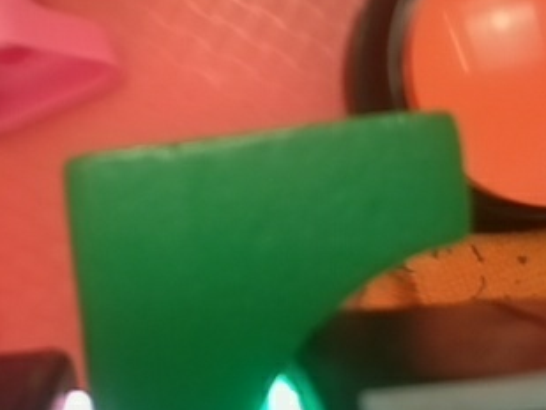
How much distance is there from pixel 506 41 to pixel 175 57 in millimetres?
88

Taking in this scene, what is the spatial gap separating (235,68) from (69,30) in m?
0.050

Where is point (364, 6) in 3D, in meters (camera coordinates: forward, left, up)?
(0.174, -0.027, 0.058)

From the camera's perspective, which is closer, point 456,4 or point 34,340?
point 456,4

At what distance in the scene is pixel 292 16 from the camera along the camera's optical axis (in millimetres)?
172

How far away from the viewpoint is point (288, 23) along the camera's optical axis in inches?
6.79

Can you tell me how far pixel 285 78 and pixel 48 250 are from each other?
0.089 m

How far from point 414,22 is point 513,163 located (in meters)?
0.041

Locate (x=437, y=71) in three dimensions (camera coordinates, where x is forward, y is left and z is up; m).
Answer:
(0.141, -0.038, 0.031)

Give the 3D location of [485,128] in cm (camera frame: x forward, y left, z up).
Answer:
(14.4, -5.0, 1.8)

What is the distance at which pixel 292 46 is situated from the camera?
0.568 ft

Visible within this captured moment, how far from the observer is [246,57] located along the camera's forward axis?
6.78 inches

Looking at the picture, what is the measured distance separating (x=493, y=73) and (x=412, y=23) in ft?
0.073

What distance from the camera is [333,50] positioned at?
0.174 m

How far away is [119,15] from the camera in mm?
168

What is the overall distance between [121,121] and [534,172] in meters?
0.111

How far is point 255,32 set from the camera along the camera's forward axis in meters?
0.172

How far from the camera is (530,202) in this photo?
14.7cm

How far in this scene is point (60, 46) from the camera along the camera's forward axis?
0.460 feet
